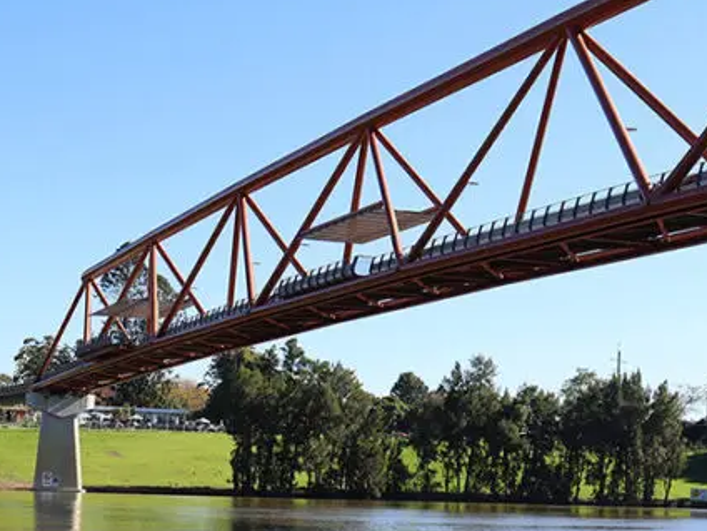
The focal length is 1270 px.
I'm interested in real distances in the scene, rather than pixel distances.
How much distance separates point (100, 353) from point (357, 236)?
32.9 meters

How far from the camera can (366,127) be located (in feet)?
167

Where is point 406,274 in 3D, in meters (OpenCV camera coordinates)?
(1.89, 0.33, 45.71)

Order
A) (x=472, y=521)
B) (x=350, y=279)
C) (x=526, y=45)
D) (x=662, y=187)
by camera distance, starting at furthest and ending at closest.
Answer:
(x=472, y=521)
(x=350, y=279)
(x=526, y=45)
(x=662, y=187)

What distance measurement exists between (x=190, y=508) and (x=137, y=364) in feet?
37.1

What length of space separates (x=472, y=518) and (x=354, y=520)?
9.42m

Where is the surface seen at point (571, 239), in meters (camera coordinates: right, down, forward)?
(6.65, -0.79, 38.81)

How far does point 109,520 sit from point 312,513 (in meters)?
16.1

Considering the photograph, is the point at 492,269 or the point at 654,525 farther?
the point at 654,525

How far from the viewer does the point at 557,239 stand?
38.9 meters

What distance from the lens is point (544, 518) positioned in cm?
7401

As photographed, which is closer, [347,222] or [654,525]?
[347,222]

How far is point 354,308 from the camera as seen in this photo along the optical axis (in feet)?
175

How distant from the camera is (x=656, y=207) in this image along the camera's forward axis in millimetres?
34372

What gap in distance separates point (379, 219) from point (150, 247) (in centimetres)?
3192

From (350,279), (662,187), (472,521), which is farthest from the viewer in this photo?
(472,521)

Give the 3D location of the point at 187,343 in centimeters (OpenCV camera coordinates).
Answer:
(-873, 408, 6680)

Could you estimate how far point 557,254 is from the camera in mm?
41957

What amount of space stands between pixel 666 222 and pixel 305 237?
19.8m

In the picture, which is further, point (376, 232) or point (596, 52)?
point (376, 232)

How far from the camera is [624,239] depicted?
38801mm

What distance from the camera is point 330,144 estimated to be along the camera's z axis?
5362cm

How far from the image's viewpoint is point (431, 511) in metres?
78.6
